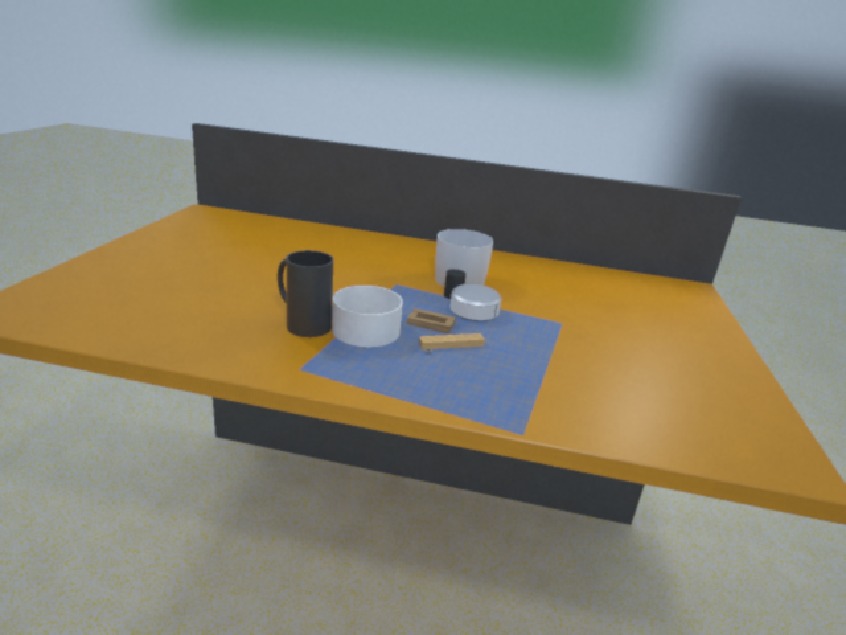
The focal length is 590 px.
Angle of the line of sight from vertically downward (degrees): 64°
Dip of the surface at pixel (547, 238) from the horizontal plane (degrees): 90°
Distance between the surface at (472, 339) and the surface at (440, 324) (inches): 2.5 in
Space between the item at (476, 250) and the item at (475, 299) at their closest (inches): 1.7 in
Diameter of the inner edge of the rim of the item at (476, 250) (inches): 4.1 in
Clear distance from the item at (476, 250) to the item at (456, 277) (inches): 0.4 in
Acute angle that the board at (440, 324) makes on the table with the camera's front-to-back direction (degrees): 75°
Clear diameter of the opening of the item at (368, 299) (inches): 4.0 in
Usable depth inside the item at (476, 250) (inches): 3.3 in
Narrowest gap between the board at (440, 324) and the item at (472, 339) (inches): 1.0 in
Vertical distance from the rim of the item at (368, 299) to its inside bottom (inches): 2.0 in
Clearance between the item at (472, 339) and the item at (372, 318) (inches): 1.4 in
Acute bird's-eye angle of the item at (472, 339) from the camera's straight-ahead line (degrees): 71°
